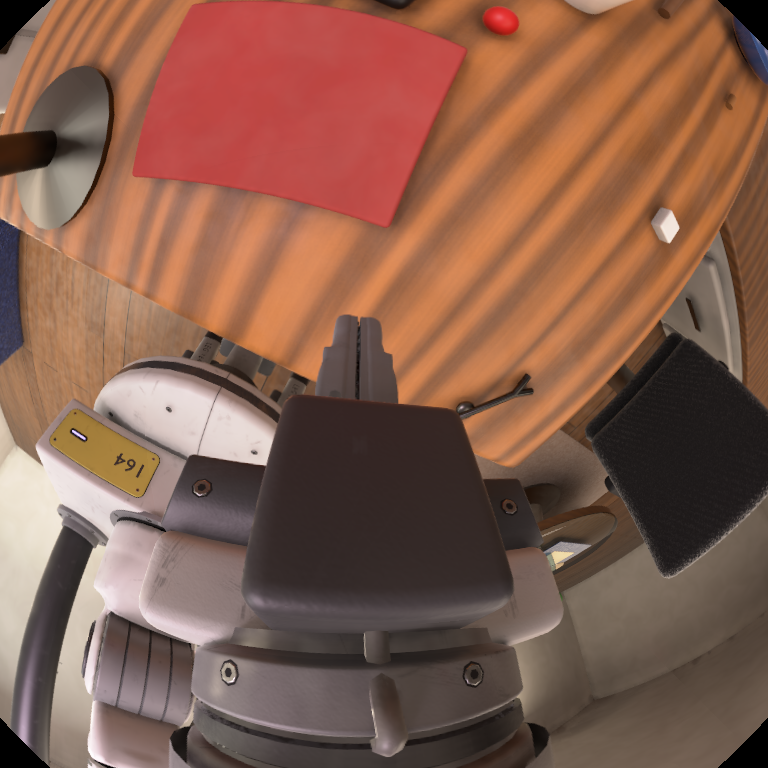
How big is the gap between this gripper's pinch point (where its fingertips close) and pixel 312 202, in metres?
0.103

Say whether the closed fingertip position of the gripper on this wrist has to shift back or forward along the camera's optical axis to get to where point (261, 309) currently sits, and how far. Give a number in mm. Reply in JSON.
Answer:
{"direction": "forward", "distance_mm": 82}

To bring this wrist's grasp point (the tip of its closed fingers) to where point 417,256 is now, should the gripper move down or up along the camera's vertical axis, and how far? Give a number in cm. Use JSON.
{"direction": "up", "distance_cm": 7.3}

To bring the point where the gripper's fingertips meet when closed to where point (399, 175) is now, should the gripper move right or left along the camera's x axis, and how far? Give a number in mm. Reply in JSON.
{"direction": "right", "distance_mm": 25}

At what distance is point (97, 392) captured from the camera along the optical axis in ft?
3.814

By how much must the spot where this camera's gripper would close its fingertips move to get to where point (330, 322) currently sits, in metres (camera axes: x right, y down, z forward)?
(-0.032, -0.024, 0.095)

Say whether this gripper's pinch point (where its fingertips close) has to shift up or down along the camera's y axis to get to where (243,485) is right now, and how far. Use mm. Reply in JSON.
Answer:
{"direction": "down", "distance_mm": 50}

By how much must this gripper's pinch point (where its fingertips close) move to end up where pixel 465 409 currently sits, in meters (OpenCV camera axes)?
(0.100, 0.056, 0.149)

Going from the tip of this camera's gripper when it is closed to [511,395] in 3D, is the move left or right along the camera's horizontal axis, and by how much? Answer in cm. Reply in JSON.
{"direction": "right", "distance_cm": 14.8}

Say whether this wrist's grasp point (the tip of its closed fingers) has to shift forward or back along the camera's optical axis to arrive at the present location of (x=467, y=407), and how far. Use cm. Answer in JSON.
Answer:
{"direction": "forward", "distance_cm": 14.8}

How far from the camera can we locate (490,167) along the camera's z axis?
18.7 cm

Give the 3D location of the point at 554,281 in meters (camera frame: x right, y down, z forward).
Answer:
(0.159, -0.096, 0.245)

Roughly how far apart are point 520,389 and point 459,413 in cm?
7.0

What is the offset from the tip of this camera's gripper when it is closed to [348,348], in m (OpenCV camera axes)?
(0.000, 0.015, -0.037)

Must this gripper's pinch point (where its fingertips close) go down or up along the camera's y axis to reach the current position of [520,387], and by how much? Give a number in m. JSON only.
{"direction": "down", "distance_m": 0.033}

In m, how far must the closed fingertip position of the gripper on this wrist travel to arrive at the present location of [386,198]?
0.100

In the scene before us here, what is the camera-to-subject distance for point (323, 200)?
182 mm

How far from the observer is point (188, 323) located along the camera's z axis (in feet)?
3.332
